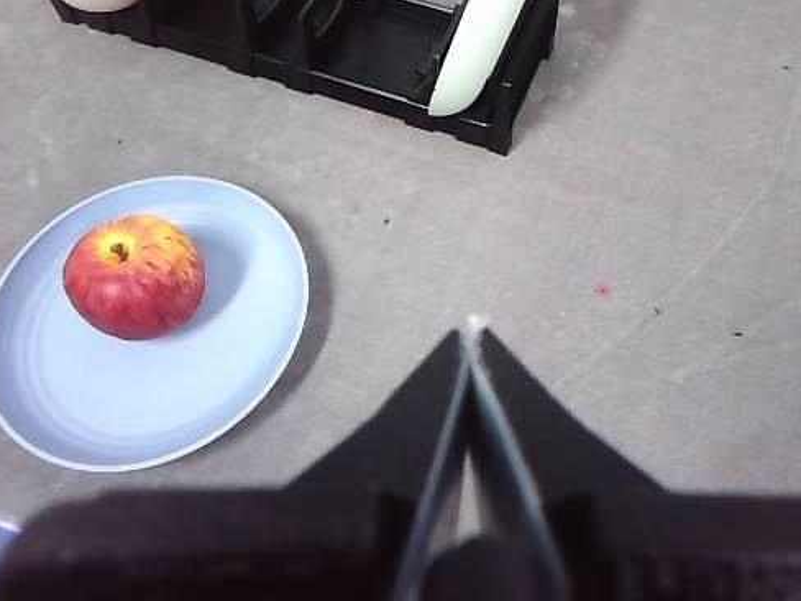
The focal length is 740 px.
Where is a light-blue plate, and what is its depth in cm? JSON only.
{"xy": [89, 399], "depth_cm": 45.4}
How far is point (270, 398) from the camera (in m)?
0.458
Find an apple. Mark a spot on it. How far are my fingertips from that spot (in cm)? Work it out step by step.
Where the fingertips would meet: at (471, 347), depth ≈ 13.4 cm
Apple: at (133, 273), depth ≈ 41.6 cm
Forward = object depth - fingertip depth = 41.6 - 13.4 = 28.2 cm
Right of the fingertips ≈ -19.0 cm
Down from the fingertips ≈ 1.3 cm
Total distance = sqrt(forward^2 + right^2 + down^2) = sqrt(28.2^2 + (-19.0)^2 + 1.3^2) = 34.0 cm
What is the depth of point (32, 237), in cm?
51.6
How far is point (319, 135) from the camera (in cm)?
56.5
